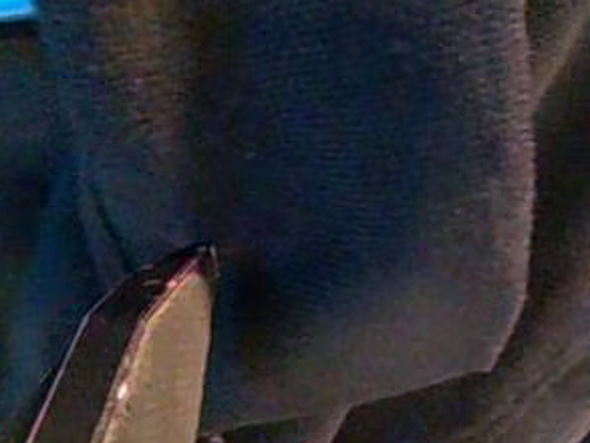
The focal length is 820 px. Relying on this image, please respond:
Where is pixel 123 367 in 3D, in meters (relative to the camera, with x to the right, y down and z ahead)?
(-0.017, 0.014, 0.083)

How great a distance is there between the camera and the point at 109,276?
0.416ft

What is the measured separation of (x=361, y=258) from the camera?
0.382 feet

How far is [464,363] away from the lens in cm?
13.1

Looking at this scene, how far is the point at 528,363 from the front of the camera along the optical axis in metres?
0.165

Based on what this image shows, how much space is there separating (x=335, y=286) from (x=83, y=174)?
0.038 m

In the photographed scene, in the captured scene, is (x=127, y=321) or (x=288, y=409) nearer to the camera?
(x=127, y=321)

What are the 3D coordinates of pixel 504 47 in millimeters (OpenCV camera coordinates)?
(25, -21, 96)

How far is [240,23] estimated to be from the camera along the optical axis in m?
0.101

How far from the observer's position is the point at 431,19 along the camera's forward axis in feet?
0.311

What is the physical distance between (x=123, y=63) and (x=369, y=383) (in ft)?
0.209

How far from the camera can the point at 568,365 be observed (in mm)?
167

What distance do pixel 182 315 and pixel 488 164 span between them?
43mm

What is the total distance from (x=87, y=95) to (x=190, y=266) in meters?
0.024

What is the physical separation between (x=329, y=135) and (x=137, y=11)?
2.9cm

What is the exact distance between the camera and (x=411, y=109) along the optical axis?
4.03 inches

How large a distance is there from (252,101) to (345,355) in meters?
0.043

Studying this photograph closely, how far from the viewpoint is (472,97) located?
100 millimetres

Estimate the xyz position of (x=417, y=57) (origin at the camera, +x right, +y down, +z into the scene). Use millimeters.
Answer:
(15, -20, 98)
